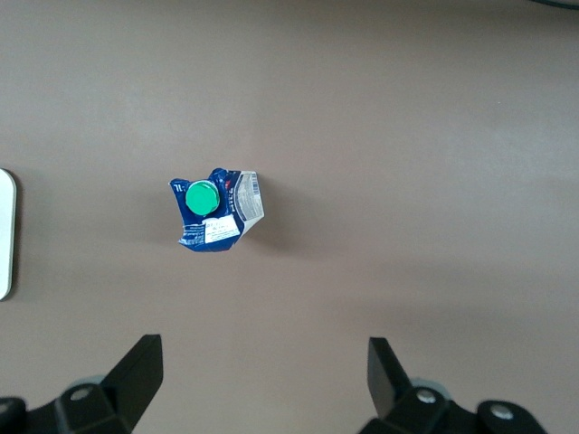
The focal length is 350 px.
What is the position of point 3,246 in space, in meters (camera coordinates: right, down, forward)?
(-0.459, 0.045, 0.551)

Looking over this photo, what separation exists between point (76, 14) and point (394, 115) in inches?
19.53

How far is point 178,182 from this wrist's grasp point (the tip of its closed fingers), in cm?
23.7

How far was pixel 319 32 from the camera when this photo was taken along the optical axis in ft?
1.67

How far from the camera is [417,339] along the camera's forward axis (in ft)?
1.83

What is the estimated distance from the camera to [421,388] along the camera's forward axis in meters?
0.11

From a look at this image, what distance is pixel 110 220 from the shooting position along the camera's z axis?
1.807 feet

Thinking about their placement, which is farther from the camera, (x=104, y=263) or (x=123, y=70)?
(x=104, y=263)

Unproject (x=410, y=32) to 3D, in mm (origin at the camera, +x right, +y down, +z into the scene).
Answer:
(172, -270, 504)

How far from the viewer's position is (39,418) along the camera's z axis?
10.3cm

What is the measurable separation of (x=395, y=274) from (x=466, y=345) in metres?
0.17

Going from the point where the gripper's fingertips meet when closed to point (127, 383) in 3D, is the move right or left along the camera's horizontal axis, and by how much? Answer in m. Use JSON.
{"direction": "left", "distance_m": 0.045}

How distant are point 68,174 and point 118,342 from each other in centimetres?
28.4

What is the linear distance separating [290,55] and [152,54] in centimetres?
20.7

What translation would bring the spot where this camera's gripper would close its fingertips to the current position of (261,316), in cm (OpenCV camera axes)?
(-3.9, 9.7, 39.8)

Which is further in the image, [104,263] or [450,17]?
[104,263]

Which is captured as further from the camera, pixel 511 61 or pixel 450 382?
pixel 450 382

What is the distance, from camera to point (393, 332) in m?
0.56

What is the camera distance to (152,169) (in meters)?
0.54

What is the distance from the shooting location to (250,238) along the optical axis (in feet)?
1.79

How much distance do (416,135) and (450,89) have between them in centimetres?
8.0

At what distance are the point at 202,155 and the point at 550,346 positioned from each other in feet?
2.06

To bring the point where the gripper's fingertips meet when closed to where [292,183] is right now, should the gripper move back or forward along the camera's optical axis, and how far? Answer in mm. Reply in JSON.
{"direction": "forward", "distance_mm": 371}

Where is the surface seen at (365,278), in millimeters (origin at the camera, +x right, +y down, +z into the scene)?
(115, 94, 549)

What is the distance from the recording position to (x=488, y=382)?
1.846 feet
